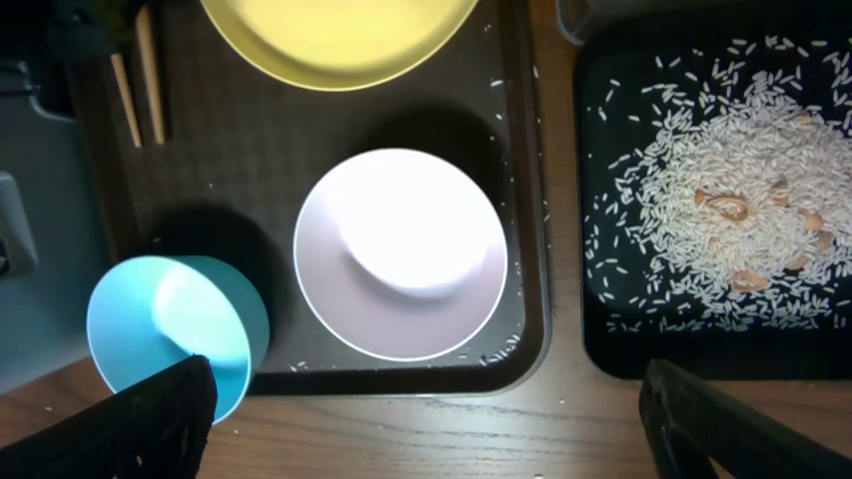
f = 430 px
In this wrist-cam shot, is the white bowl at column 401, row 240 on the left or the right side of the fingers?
Left.

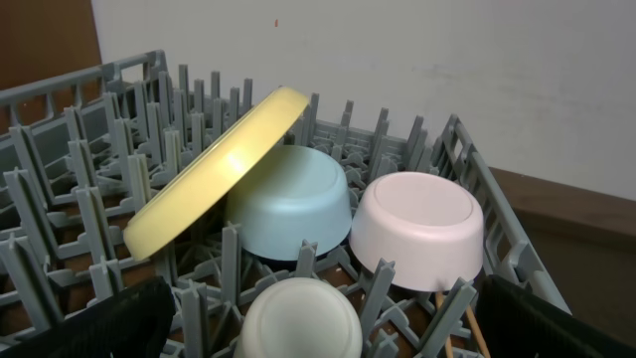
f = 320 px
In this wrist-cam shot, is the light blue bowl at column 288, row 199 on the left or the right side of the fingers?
Left.

